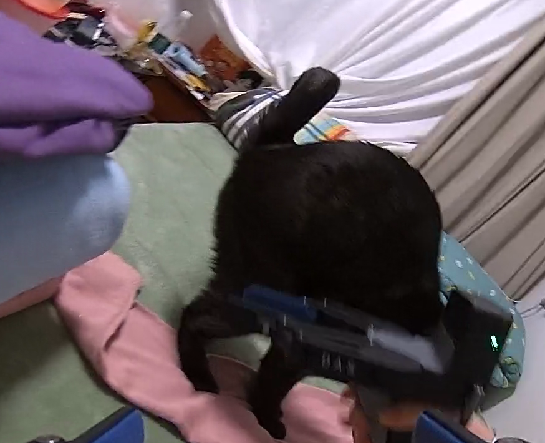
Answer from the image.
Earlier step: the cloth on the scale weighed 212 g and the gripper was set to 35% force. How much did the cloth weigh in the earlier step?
212 g
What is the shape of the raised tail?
Long and narrow with a rounded tip
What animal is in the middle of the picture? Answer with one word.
Cat
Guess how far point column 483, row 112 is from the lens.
roughly 1.76 m
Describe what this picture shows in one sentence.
A black animal stands on a bed with a green cover and pink fabric, with folded purple and light blue cloth on the left and curtains behind, while a dark gripper device is in front.
